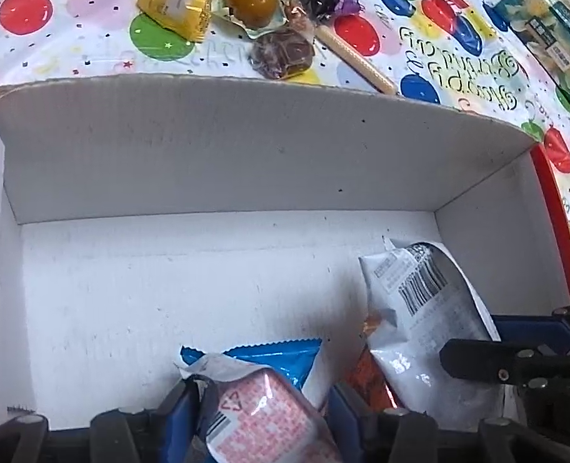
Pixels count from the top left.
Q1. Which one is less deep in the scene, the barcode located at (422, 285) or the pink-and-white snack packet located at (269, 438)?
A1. Of the barcode located at (422, 285) and the pink-and-white snack packet located at (269, 438), the one in front from the camera's view is the pink-and-white snack packet.

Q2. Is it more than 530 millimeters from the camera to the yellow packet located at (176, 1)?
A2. no

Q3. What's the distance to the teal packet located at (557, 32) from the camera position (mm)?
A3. The estimated depth of the teal packet located at (557, 32) from the camera is 457 millimeters.

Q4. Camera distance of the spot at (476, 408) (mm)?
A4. The picture puts the spot at (476, 408) at a depth of 190 millimeters.

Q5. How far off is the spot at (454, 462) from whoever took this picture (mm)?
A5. The spot at (454, 462) lies at roughly 84 millimeters from the camera.

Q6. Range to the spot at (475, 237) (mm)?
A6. From the look of it, the spot at (475, 237) is 290 millimeters from the camera.

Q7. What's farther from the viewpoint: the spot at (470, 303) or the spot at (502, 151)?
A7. Between the spot at (470, 303) and the spot at (502, 151), the one lying at greater depth is the spot at (502, 151).

